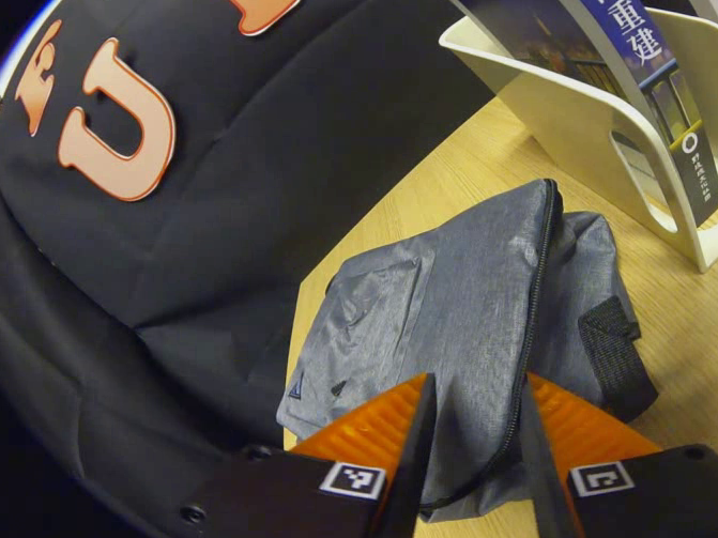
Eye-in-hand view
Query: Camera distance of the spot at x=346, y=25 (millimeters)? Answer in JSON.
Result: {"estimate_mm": 423}
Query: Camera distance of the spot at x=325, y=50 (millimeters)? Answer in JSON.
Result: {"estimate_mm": 451}
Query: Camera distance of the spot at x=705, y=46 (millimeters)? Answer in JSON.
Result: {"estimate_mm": 65}
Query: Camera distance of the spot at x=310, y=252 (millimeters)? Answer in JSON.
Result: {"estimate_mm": 712}
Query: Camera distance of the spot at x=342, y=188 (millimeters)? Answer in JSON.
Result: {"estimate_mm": 628}
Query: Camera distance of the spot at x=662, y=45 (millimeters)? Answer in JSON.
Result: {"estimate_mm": 68}
